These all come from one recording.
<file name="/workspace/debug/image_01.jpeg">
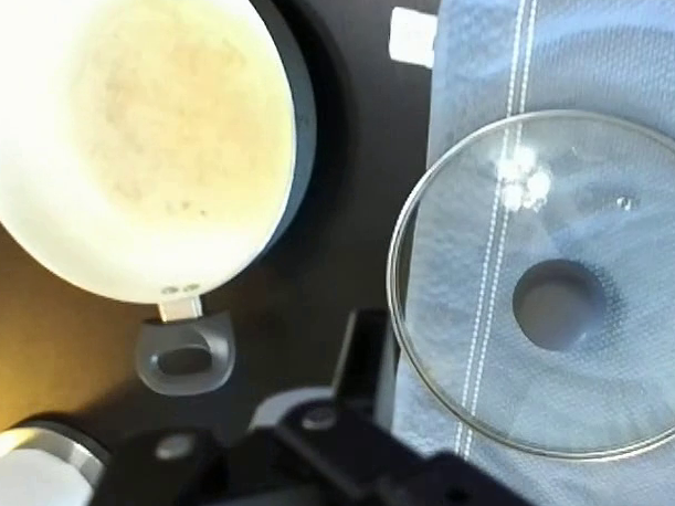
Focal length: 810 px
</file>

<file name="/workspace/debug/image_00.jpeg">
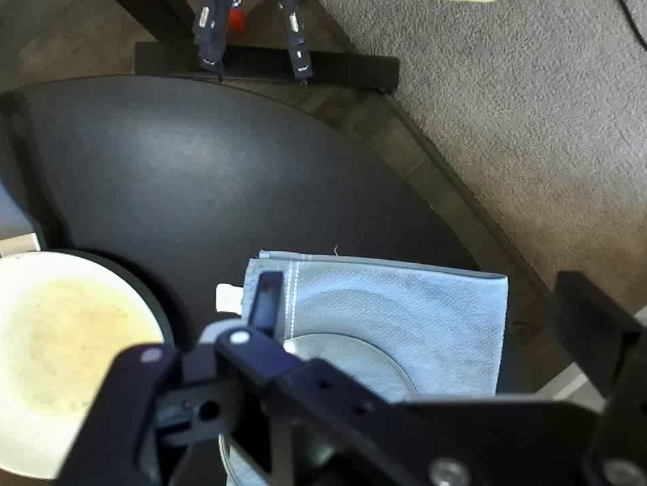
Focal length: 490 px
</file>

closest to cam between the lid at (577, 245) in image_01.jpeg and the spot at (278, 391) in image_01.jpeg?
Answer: The lid at (577, 245) in image_01.jpeg.
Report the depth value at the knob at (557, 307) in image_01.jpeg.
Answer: 51.6 cm.
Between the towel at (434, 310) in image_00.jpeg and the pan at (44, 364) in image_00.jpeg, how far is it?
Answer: 51.1 cm.
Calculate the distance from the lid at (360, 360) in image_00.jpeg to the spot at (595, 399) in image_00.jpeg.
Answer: 135.4 cm.
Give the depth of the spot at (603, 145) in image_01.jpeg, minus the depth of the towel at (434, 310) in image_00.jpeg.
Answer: -10.9 cm.
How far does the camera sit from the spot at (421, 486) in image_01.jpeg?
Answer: 9.2 cm.
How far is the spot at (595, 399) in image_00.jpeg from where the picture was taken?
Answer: 162.4 cm.
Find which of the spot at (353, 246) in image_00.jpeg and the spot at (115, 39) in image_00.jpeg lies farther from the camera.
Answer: The spot at (115, 39) in image_00.jpeg.
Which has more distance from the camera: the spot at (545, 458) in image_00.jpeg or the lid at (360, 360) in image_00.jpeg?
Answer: The lid at (360, 360) in image_00.jpeg.
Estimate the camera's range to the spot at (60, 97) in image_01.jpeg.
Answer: 69.5 cm.
